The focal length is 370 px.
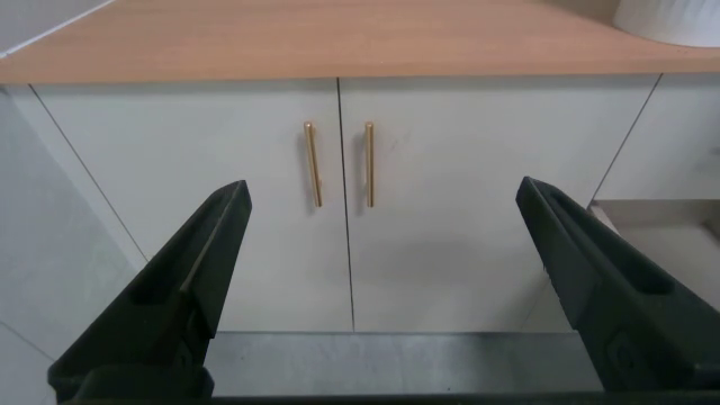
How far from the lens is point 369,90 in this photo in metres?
0.485

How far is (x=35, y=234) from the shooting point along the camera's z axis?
545 mm

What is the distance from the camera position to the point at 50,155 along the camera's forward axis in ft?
1.852

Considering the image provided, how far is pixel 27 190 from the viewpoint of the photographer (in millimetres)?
533

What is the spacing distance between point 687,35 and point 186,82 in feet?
2.095

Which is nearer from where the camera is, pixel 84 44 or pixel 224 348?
pixel 84 44

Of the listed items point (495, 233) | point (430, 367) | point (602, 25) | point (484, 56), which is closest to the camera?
point (484, 56)

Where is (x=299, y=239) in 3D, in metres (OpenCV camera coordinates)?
(-0.108, 0.059, 0.698)

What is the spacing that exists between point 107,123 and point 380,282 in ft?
1.861

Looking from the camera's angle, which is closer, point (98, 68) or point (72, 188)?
point (98, 68)

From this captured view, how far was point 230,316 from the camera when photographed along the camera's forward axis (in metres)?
0.896

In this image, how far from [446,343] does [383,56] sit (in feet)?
2.779

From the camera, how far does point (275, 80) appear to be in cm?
47.4

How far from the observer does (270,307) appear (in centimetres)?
87.4

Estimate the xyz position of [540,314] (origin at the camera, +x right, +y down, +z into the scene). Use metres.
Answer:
(0.432, 0.252, 0.870)

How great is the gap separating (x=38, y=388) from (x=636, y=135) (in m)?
0.958

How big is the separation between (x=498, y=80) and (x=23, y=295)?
0.722 m

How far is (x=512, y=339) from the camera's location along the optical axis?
1047 mm

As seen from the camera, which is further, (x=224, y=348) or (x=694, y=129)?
(x=224, y=348)

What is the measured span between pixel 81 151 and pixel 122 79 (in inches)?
6.67

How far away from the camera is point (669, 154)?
56.5 cm

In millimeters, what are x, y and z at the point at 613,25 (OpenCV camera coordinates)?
(380, -271, 544)

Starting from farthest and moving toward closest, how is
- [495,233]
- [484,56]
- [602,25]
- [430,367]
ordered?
[430,367] → [495,233] → [602,25] → [484,56]
